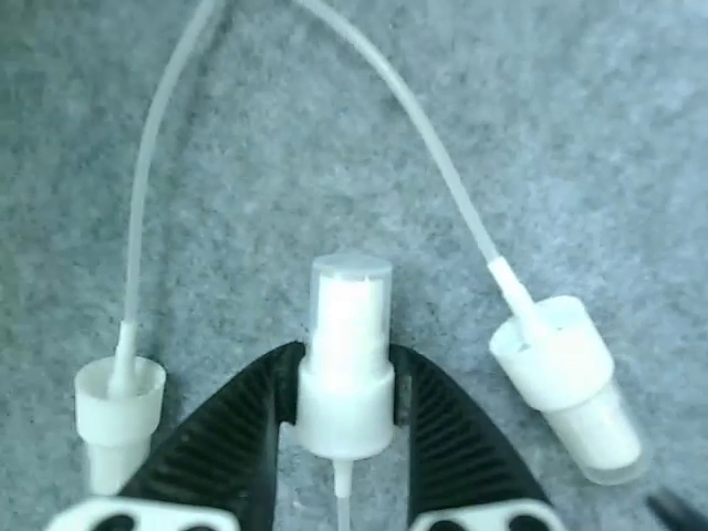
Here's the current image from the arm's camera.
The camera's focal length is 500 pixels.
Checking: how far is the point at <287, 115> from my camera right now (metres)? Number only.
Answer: 0.124
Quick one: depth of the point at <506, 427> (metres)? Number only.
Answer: 0.133
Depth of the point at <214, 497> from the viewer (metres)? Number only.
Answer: 0.076
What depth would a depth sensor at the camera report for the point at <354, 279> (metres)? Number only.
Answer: 0.099
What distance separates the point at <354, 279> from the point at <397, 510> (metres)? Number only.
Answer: 0.084
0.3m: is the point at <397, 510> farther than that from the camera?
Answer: nope
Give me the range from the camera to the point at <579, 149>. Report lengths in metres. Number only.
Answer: 0.113
